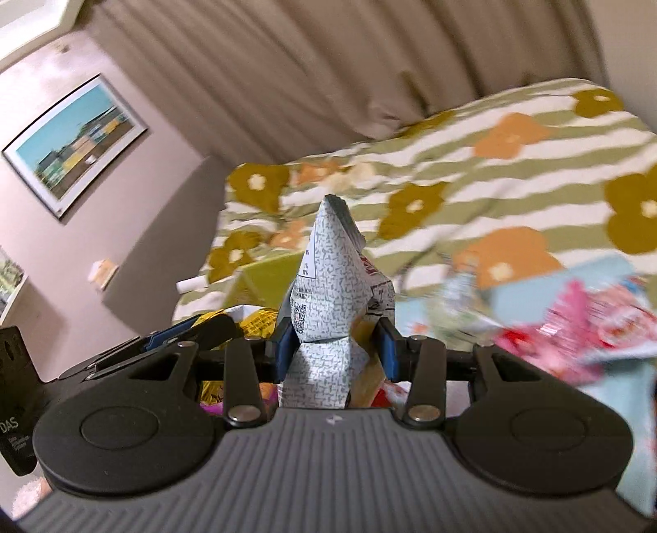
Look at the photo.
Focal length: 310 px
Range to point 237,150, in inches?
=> 66.6 inches.
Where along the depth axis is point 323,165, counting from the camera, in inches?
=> 54.1 inches.
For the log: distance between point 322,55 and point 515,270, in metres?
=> 1.120 metres.
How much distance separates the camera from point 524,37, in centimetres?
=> 82.6 centimetres.
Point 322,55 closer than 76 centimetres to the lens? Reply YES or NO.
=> NO.
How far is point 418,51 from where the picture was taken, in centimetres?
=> 103.6 centimetres.
